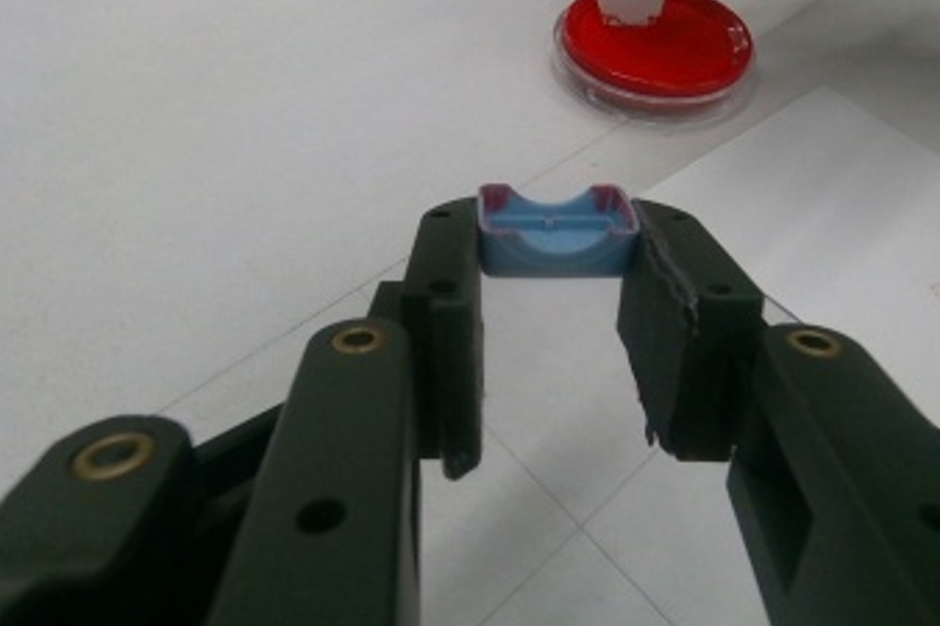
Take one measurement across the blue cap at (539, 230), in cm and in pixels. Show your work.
Real span: about 2.8 cm
Edge pixels: (482, 230), (638, 230)
Apparent span = 638 - 482 = 156 px
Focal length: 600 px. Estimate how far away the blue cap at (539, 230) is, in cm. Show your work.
Depth = focal length * real span / apparent span = 600 * 2.8 / 156 = 10.8 cm
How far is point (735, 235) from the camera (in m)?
0.195
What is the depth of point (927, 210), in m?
0.206
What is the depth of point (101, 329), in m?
0.163
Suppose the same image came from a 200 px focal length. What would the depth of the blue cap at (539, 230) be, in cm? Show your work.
Depth = focal length * real span / apparent span = 200 * 2.8 / 156 = 3.6 cm
